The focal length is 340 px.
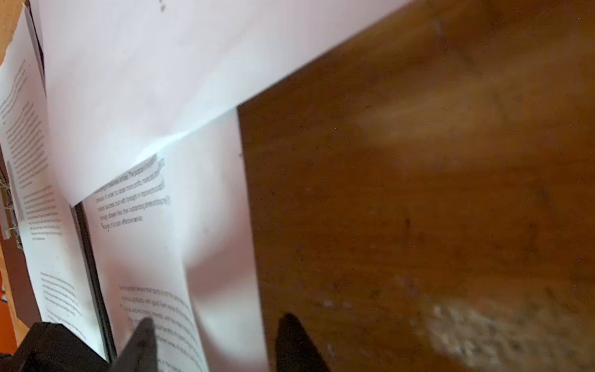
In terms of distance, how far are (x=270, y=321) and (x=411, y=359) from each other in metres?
0.05

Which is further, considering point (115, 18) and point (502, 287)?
point (115, 18)

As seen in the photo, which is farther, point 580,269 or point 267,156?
point 267,156

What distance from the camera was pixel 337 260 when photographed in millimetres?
104

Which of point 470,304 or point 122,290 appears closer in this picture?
point 470,304

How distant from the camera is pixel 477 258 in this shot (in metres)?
0.08

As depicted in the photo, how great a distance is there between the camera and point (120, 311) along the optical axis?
8.58 inches

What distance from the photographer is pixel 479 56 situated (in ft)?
0.24

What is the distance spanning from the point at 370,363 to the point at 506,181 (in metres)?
0.06

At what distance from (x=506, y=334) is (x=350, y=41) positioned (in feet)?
0.21

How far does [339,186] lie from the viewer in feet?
0.32

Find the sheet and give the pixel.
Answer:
(206, 245)

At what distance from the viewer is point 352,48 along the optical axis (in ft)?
0.28

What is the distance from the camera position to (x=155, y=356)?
0.09 meters

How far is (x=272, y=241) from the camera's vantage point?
0.383ft

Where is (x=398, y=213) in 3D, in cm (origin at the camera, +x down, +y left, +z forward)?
(0.5, -2.2, 9.0)

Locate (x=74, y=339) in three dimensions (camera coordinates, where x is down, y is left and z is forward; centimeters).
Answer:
(8.5, 13.1, 18.9)

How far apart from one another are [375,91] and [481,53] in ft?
0.07
